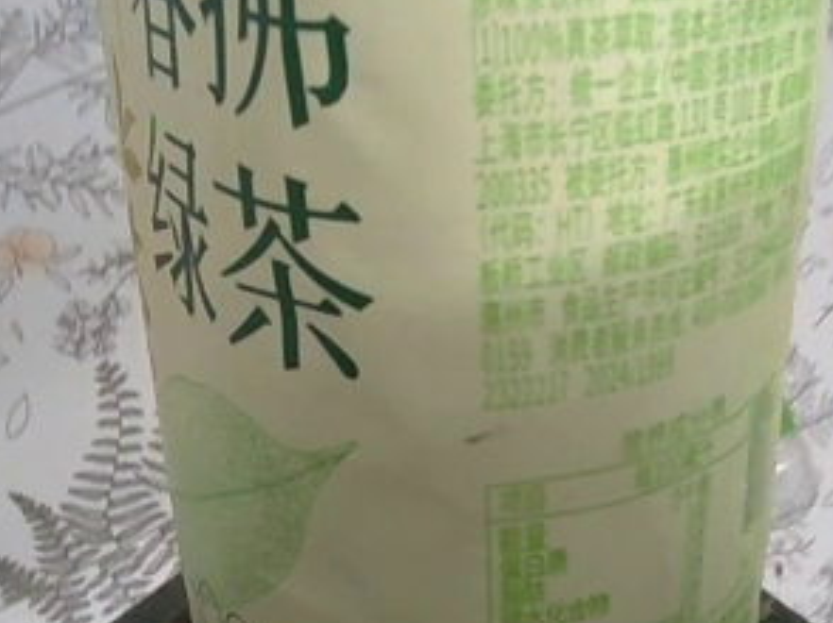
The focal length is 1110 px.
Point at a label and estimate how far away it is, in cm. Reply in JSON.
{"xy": [466, 29], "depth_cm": 6.2}
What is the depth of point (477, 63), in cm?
6.3
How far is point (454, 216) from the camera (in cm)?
6.7
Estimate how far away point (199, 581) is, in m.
0.10
